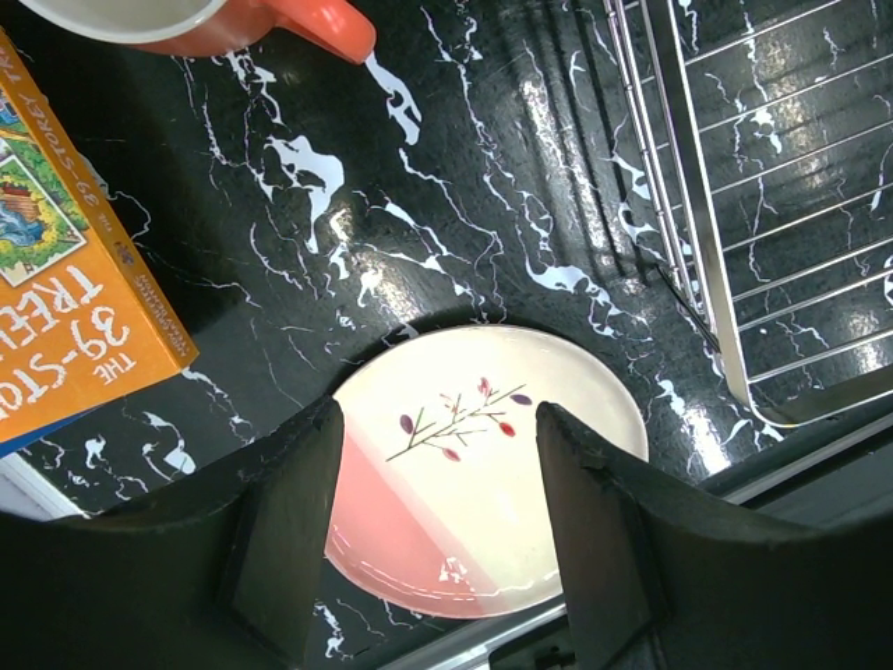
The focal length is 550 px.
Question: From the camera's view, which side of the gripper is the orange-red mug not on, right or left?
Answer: right

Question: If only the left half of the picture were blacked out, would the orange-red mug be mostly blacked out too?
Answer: yes

